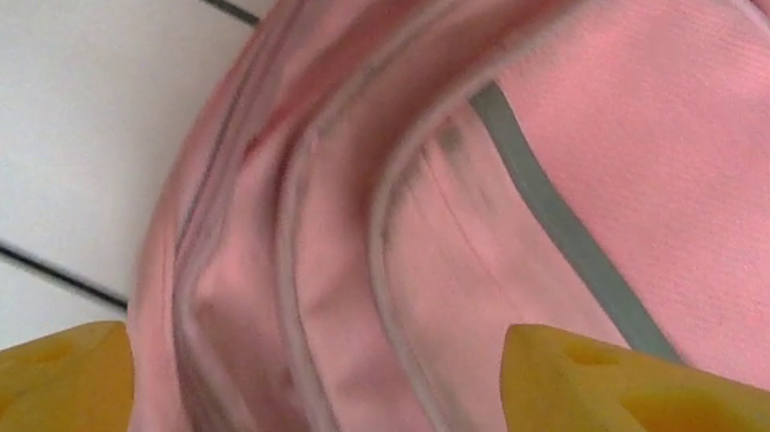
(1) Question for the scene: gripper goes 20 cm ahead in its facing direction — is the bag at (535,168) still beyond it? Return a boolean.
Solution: False
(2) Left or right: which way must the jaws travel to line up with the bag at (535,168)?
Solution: right
